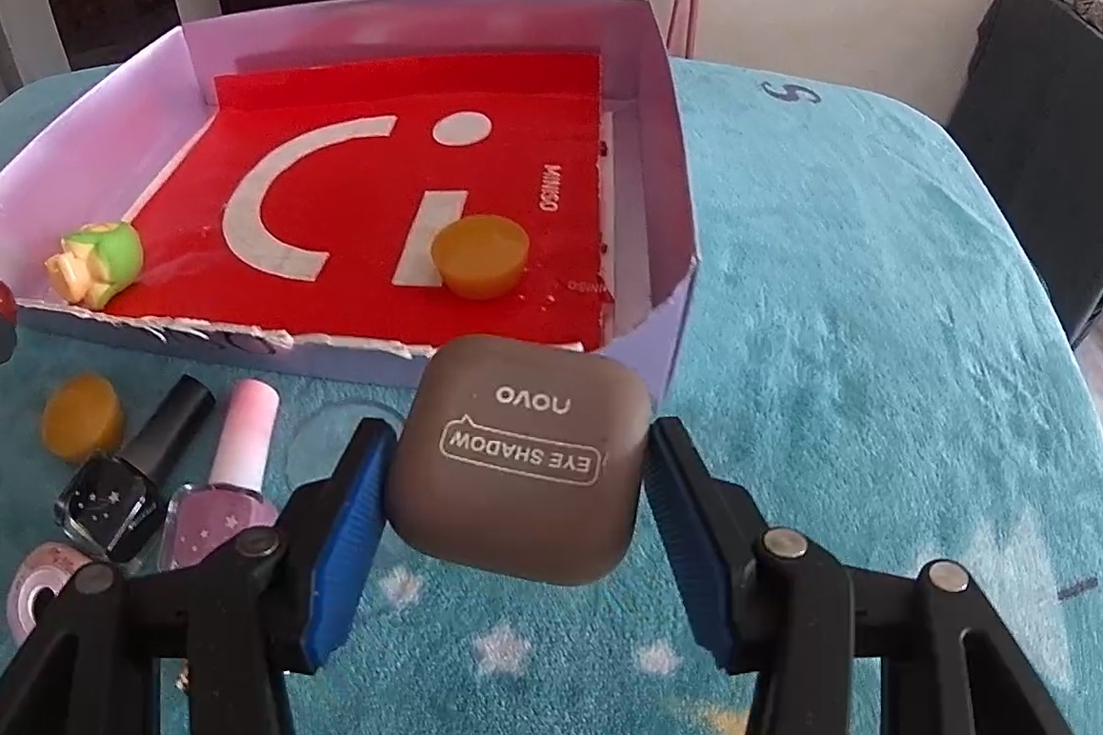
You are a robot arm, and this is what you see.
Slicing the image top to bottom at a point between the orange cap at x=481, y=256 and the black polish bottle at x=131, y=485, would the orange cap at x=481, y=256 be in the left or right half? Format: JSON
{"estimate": "right"}
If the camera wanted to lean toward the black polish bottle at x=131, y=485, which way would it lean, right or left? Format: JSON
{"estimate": "left"}
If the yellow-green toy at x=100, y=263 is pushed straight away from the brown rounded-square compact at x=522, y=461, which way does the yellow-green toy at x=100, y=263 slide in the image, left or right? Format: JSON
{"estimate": "left"}
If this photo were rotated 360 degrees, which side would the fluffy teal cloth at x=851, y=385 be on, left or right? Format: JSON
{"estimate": "right"}
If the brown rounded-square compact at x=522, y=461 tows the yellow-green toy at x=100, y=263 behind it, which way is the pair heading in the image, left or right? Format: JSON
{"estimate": "right"}
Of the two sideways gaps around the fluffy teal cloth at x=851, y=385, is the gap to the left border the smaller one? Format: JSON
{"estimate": "no"}
